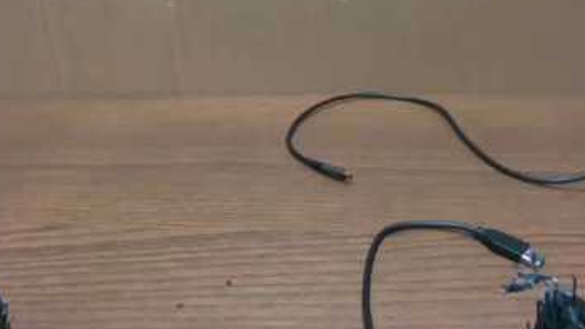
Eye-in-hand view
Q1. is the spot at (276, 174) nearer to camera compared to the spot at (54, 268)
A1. No.

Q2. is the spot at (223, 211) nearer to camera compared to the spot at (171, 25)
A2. Yes.

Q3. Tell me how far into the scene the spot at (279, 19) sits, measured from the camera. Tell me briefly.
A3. 59.3 centimeters.

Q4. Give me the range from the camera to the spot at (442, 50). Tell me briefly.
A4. 60.1 centimeters from the camera.

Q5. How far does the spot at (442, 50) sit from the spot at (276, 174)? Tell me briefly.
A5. Just about 25.4 centimeters.

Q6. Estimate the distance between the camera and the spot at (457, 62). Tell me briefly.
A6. Around 60.6 centimeters.

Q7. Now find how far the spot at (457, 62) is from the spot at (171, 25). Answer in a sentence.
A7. It's about 32.5 centimeters.

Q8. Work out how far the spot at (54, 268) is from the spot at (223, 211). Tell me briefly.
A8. roughly 13.0 centimeters

